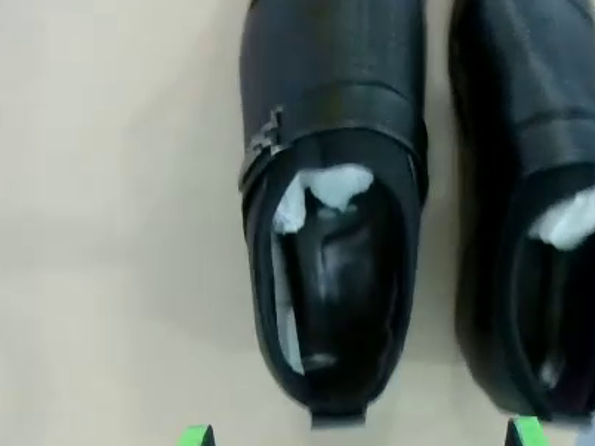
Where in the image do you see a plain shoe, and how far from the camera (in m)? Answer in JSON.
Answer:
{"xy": [539, 196], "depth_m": 0.198}

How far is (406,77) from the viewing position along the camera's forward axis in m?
0.215

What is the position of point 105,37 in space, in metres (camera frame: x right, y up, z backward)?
(-0.109, 0.105, -0.280)

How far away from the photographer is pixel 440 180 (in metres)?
0.288

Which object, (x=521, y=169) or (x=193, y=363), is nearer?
(x=521, y=169)

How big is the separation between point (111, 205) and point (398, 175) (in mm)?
175

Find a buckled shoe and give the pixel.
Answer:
[332,196]

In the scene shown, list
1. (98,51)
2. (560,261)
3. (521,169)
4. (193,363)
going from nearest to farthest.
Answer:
1. (521,169)
2. (560,261)
3. (98,51)
4. (193,363)

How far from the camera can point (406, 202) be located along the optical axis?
19.6cm

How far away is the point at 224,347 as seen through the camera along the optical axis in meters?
0.306

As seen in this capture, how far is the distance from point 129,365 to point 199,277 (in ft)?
0.239

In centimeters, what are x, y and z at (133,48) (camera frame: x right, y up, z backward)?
(-9.2, 9.8, -28.1)

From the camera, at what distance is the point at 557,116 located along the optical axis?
20.4 centimetres

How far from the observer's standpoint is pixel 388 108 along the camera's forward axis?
0.198 metres

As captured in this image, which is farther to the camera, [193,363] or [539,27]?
[193,363]

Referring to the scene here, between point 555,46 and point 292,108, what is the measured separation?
0.413ft

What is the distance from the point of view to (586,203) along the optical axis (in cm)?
20.9

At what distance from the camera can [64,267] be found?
0.301 meters

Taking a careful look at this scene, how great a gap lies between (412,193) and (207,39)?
152 mm
